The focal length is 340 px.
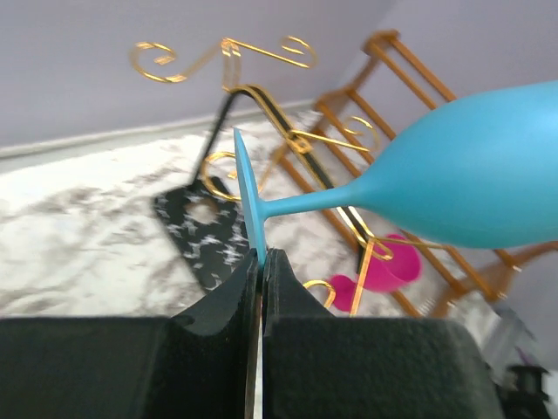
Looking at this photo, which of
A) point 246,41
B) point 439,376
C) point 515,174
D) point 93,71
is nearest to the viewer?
point 439,376

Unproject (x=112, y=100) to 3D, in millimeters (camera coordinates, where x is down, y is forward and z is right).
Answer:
(-192, 574, -288)

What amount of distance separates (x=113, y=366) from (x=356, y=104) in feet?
2.62

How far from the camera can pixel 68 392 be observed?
3.0 centimetres

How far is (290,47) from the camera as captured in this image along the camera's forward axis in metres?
0.72

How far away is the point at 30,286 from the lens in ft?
1.46

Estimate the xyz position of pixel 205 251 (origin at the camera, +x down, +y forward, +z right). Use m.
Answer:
(0.061, 0.557, -0.125)

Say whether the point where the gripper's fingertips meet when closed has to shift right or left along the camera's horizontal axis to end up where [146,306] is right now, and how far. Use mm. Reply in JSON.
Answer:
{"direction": "left", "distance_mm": 190}

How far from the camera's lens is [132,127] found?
0.65 meters

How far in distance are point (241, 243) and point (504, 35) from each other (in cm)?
67.7

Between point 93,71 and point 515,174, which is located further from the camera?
point 93,71

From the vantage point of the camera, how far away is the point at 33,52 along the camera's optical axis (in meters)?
0.44

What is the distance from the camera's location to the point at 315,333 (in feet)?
0.11

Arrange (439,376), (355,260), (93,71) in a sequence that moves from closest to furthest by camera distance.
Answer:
(439,376) < (93,71) < (355,260)

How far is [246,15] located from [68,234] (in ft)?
1.50

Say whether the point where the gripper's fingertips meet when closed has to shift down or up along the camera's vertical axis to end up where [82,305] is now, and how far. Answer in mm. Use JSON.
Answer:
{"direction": "down", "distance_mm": 105}

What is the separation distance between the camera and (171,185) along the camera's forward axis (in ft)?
2.02

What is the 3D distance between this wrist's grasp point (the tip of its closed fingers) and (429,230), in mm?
74

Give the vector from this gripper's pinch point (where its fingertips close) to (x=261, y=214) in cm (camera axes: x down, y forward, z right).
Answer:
(-1.8, 0.2, -0.2)

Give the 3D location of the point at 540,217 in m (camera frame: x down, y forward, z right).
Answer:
(0.001, 0.136, 0.104)

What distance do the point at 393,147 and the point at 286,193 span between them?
56.8 cm

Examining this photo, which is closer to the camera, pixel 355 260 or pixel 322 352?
pixel 322 352

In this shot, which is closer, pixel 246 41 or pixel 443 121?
pixel 443 121

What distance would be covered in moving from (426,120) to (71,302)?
1.593ft

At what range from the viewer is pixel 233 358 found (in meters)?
0.05

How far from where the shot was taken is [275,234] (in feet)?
2.17

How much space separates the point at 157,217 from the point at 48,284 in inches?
7.07
